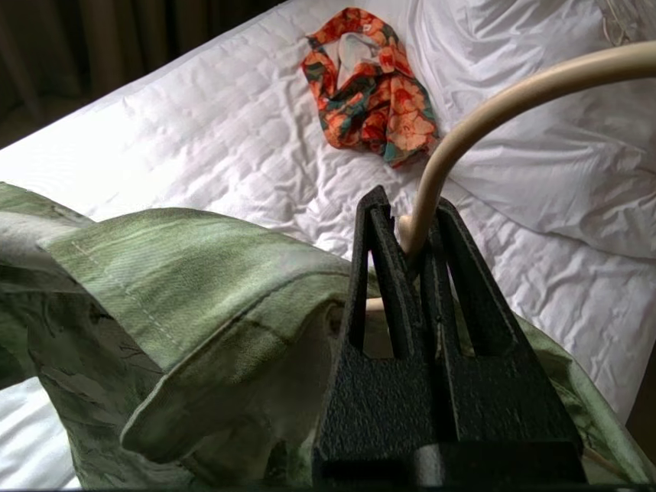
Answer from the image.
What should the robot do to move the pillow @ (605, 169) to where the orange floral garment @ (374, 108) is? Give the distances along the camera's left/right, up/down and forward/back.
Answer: 45.7 cm left / 13.4 cm up / 5.8 cm forward
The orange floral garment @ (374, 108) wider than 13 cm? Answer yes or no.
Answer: yes
